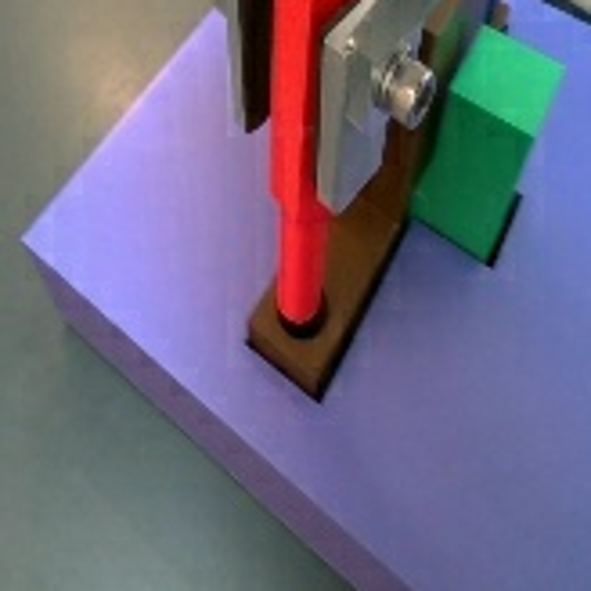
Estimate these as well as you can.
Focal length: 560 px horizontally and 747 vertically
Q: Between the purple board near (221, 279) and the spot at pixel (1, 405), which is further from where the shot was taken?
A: the spot at pixel (1, 405)
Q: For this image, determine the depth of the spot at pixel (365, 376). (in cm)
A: 20.8cm
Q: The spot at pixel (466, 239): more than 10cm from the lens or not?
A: yes
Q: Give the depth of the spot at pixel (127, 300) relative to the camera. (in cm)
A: 21.8cm
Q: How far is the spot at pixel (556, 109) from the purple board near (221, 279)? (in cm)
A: 16.6cm
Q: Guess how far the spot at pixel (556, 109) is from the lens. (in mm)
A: 261mm
